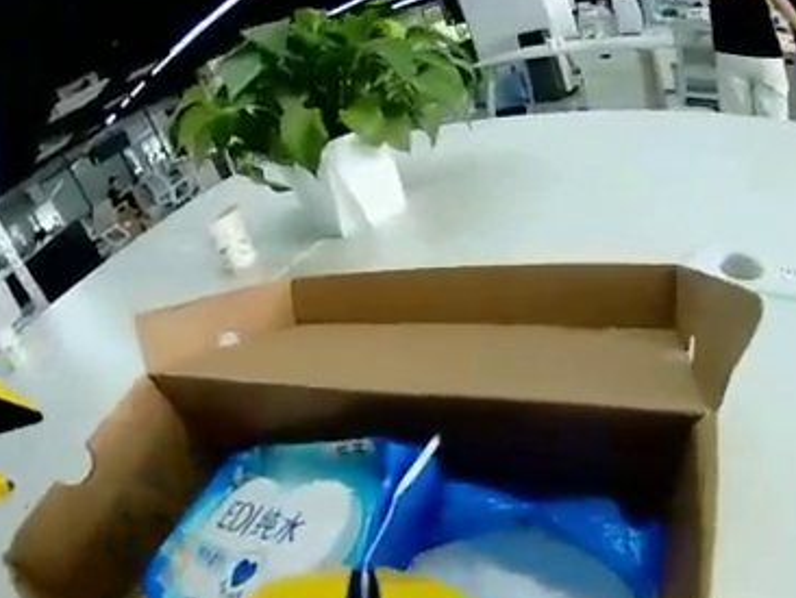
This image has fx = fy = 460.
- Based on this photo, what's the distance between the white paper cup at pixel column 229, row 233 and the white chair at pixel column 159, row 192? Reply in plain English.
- Straight line: 516.1 cm.
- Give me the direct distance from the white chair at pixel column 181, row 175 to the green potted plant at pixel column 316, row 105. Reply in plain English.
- Best guess: 532.0 cm.
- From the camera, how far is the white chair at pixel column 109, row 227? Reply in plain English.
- Maybe 457.2 cm.
